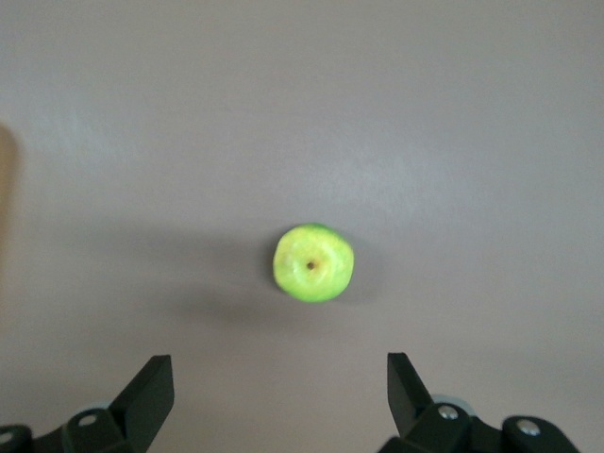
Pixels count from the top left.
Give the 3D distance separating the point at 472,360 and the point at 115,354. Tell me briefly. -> Estimated: 0.399m.
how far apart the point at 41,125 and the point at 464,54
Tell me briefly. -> Straight line: 0.468m.
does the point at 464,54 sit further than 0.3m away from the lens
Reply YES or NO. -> YES.
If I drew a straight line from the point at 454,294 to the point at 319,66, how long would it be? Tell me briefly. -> I get 0.287m.
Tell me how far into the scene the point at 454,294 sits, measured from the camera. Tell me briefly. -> Close to 0.397m.
